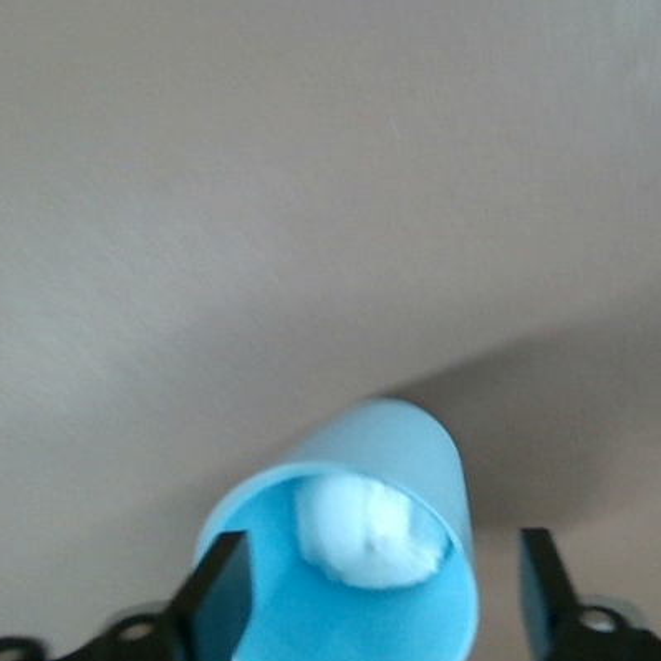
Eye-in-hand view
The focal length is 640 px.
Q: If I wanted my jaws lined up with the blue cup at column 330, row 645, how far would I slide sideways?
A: left 1.9 centimetres
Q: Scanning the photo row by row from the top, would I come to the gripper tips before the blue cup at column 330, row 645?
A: yes
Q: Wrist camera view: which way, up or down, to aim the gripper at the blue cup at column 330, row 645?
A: down
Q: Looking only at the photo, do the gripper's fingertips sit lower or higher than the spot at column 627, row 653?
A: higher
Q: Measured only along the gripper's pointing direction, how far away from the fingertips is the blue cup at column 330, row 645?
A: approximately 2.5 centimetres
